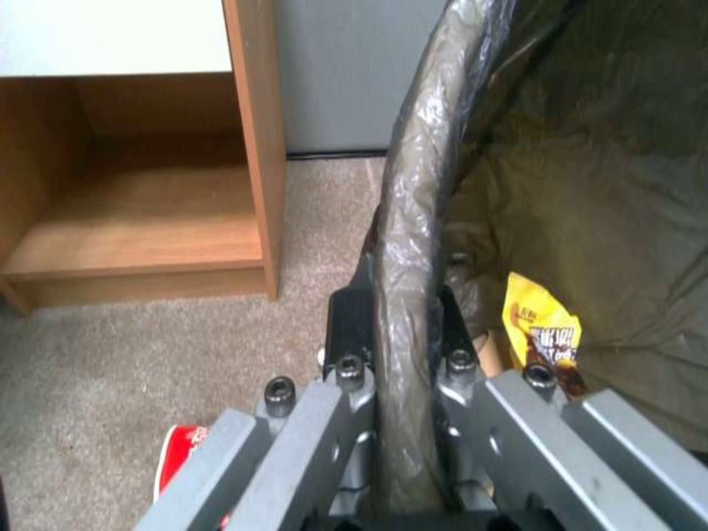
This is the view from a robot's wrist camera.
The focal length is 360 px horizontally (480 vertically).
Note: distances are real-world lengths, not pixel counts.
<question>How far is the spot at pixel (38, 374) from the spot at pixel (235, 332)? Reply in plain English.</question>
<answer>In the real scene, the spot at pixel (38, 374) and the spot at pixel (235, 332) are separated by 25.8 cm, point to point.</answer>
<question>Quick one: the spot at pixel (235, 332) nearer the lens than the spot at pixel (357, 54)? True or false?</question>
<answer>True.</answer>
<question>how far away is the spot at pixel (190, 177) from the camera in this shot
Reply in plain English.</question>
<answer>The distance from the camera to the spot at pixel (190, 177) is 64.0 cm.</answer>
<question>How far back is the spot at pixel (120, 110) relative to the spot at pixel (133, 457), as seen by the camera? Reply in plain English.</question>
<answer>The distance from the camera to the spot at pixel (120, 110) minus the distance to the spot at pixel (133, 457) comes out to 26.4 cm.</answer>
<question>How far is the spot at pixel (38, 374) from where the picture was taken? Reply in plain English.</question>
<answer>The distance from the camera to the spot at pixel (38, 374) is 48.9 cm.</answer>
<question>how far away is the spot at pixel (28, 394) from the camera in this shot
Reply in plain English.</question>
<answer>The spot at pixel (28, 394) is at a depth of 47.0 cm.</answer>
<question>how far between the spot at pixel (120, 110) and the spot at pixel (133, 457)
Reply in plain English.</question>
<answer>The spot at pixel (120, 110) and the spot at pixel (133, 457) sit about 51.2 cm from each other.</answer>
